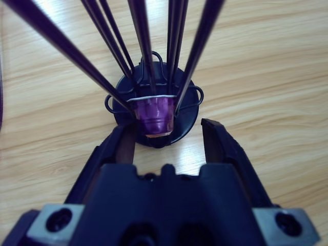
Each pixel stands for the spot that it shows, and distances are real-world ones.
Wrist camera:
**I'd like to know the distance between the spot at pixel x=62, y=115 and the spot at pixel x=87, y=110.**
3.2 centimetres

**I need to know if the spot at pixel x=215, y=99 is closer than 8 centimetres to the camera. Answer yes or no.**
no

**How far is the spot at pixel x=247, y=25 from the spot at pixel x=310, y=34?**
9.9 centimetres

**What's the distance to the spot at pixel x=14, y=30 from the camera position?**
20.2 centimetres

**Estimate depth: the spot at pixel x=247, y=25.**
21.2 centimetres

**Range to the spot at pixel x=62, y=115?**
19.7 centimetres

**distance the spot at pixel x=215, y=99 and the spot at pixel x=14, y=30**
29.8 centimetres

